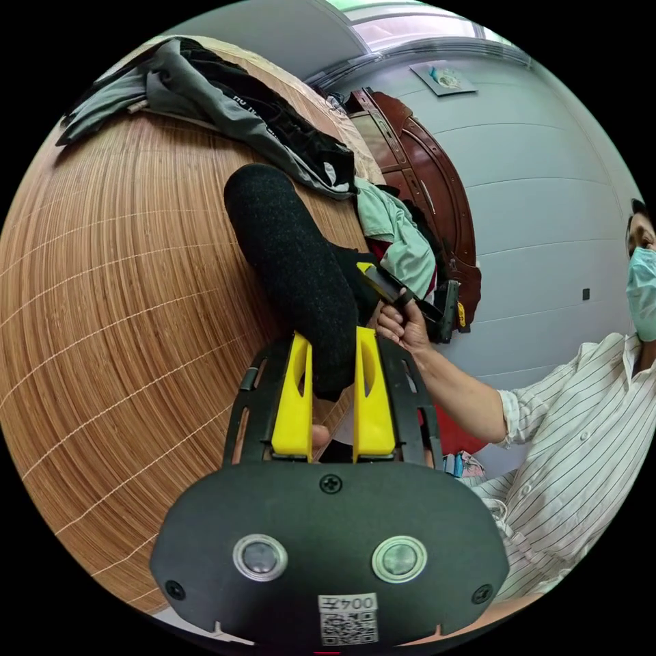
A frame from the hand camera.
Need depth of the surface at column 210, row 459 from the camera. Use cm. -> 18.4 centimetres
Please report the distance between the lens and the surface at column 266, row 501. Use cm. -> 4.0 centimetres
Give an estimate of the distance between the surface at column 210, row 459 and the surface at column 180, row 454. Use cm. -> 4.0 centimetres
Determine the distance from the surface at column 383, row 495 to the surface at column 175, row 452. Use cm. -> 24.0 centimetres
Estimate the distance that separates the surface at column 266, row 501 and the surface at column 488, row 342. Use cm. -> 221.1 centimetres
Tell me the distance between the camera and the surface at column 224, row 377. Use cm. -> 23.0 centimetres
